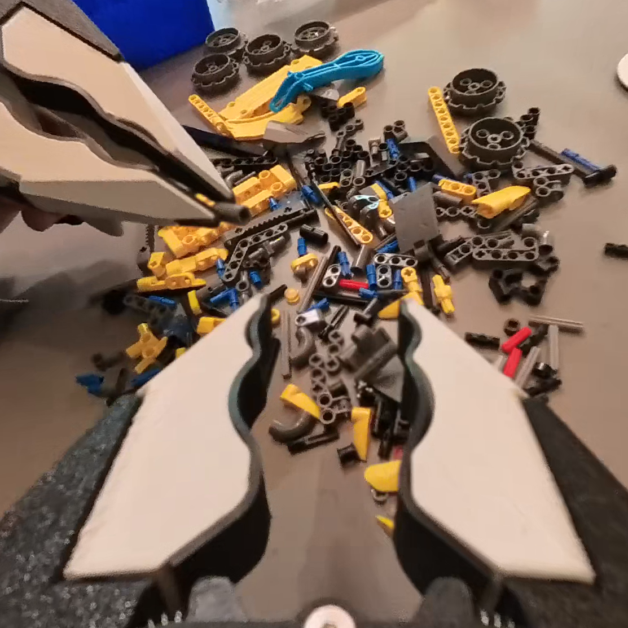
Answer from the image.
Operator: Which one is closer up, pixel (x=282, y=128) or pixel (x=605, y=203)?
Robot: Pixel (x=605, y=203)
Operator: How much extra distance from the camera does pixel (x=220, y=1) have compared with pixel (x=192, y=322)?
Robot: Around 231 mm
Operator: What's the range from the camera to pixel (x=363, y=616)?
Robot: Around 160 mm
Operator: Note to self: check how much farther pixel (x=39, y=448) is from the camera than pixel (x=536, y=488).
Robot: Around 163 mm
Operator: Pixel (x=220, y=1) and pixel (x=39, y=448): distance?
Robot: Around 458 mm
